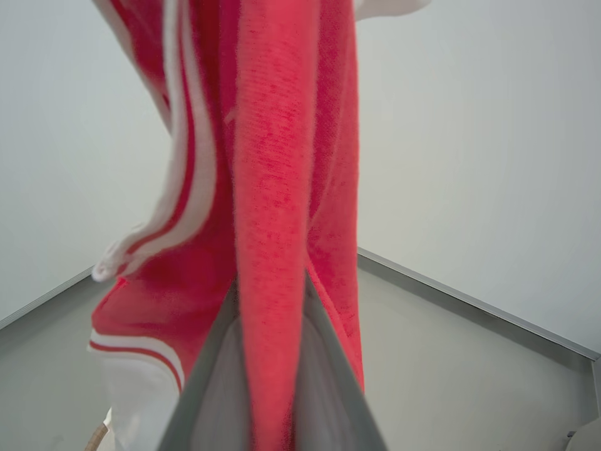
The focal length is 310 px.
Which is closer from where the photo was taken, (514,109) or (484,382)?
(514,109)

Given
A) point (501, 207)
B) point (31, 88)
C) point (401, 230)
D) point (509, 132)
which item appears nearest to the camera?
point (31, 88)

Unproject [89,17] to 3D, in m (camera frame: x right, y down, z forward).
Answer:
(-0.327, -0.325, 0.427)

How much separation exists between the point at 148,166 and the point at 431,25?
583 mm

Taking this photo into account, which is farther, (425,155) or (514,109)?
(425,155)

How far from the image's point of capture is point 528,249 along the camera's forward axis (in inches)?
22.76

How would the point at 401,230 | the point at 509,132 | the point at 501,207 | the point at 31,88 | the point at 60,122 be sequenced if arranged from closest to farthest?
the point at 31,88
the point at 60,122
the point at 509,132
the point at 501,207
the point at 401,230

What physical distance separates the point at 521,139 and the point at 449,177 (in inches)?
4.55

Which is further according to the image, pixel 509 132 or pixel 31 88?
pixel 509 132

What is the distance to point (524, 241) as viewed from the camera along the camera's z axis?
0.575m

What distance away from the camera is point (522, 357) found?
672mm

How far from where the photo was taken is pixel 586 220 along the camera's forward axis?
517mm

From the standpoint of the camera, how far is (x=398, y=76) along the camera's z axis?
0.547 m

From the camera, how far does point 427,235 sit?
659 millimetres

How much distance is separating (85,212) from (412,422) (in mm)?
703

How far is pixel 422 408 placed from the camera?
0.556 meters

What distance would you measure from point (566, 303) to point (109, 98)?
89.1 centimetres

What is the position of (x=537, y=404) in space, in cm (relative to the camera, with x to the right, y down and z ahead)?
(42.7, 32.4, 59.3)

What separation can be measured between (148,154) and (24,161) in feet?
0.772

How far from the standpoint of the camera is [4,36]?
34.6cm

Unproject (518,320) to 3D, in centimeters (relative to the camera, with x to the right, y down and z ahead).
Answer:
(42.1, 18.5, 64.5)

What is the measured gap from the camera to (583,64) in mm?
435

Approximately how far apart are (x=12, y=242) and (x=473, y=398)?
853 millimetres
